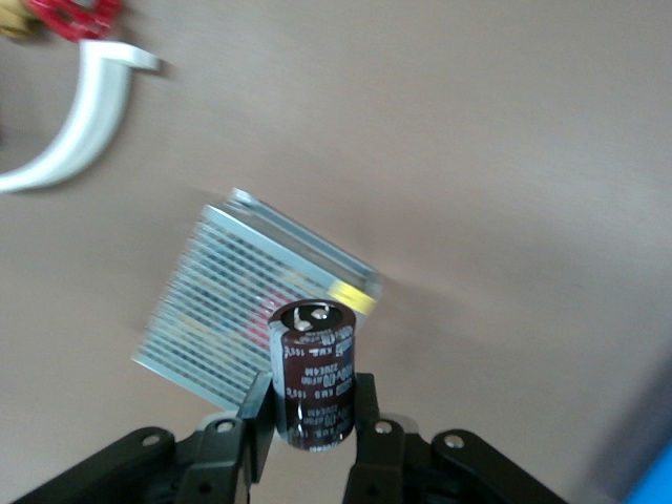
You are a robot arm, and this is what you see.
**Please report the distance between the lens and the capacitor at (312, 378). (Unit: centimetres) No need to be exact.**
about 14 cm

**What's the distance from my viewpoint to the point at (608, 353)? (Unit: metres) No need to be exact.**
about 0.26 m

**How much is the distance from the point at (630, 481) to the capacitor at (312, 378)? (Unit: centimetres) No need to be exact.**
about 29 cm

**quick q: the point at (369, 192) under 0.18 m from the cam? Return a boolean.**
false

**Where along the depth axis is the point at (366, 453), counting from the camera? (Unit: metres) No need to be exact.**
about 0.10 m

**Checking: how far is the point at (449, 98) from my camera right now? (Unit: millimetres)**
about 227 mm

